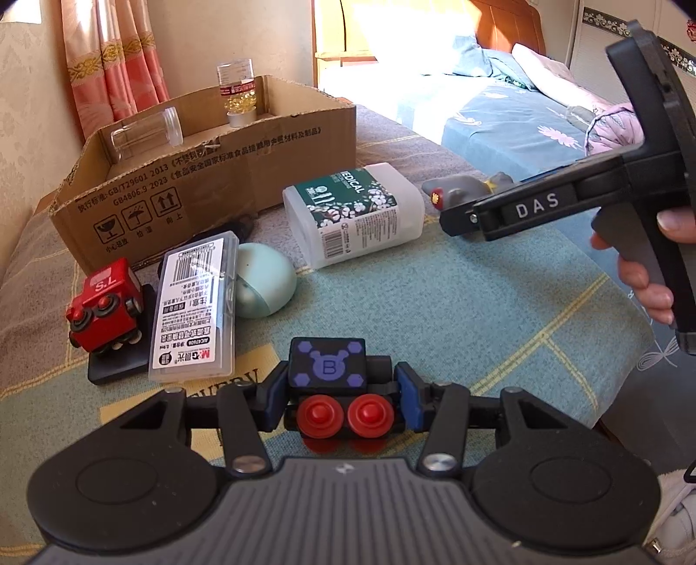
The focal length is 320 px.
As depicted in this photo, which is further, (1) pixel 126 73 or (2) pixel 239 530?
(1) pixel 126 73

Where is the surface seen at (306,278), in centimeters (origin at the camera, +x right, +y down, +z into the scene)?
(-2.5, -0.9, 21.3)

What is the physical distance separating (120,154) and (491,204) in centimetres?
41.3

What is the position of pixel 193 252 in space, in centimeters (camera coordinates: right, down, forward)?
(-9.3, -2.4, 18.6)

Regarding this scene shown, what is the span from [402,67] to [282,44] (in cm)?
55.0

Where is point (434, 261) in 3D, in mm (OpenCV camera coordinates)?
(64, -21, 224)

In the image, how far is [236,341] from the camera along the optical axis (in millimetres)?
182

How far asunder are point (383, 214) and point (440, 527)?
180 millimetres

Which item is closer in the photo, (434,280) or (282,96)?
(434,280)

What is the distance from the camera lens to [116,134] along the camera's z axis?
28.6 centimetres

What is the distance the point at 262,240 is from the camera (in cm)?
23.9

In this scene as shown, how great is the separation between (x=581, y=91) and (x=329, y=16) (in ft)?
3.773

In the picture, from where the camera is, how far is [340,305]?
0.653 feet

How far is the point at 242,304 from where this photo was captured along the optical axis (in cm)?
17.9

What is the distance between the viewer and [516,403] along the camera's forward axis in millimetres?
81

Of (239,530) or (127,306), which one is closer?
(239,530)

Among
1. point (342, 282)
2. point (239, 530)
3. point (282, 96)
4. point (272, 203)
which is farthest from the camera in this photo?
point (282, 96)

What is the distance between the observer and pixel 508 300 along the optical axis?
0.655 feet

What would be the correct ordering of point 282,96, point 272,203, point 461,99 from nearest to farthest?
1. point 272,203
2. point 282,96
3. point 461,99

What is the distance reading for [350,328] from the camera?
0.188m

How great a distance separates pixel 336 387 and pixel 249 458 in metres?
0.070

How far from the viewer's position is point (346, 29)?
1041mm
